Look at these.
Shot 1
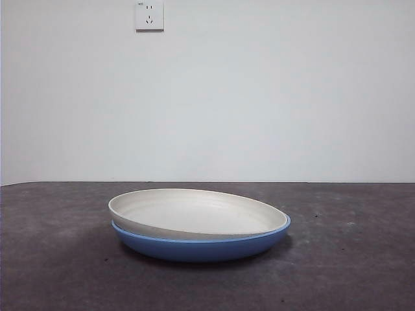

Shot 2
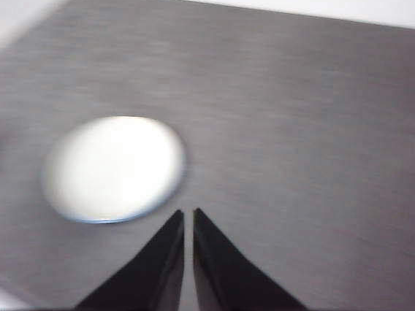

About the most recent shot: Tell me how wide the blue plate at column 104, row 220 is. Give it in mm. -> That'd be about 255mm.
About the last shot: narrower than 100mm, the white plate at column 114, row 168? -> no
